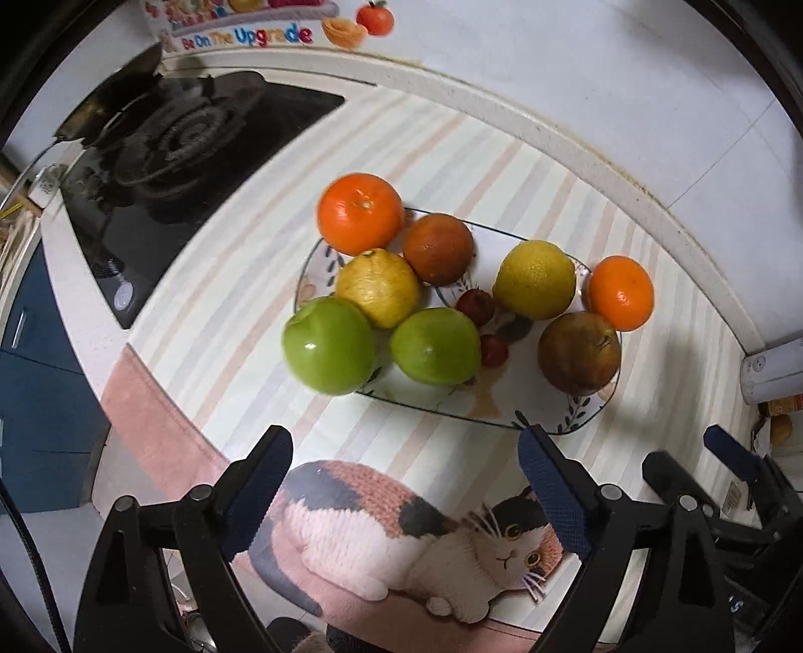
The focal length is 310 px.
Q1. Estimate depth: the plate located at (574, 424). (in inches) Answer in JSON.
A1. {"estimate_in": 8.2}

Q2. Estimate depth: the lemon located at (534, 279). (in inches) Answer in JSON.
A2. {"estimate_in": 7.8}

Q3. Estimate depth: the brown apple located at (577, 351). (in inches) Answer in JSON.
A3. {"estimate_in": 7.4}

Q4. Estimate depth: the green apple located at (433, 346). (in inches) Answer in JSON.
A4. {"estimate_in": 7.5}

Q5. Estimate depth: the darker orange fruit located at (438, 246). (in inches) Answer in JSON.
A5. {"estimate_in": 8.1}

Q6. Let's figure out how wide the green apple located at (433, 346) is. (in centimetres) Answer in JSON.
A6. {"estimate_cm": 6.0}

